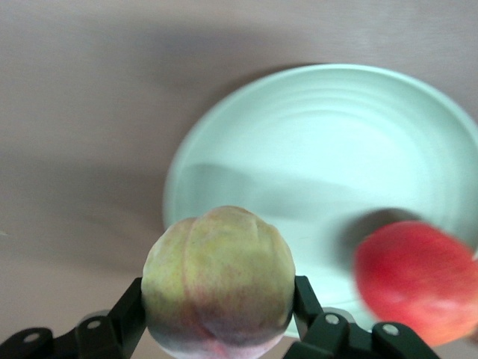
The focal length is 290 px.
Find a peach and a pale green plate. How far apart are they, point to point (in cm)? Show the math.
Peach: pixel (219, 271), depth: about 13.3 cm
Pale green plate: pixel (317, 147), depth: about 20.5 cm
Difference across the image: about 9.1 cm
Depth difference = 20.5 - 13.3 = 7.2 cm
Straight-line distance = sqrt(difference across the image^2 + depth difference^2) = sqrt(9.1^2 + 7.2^2) = 11.6 cm
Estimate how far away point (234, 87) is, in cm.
20.1
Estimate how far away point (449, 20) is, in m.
0.169
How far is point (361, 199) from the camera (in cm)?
21.6
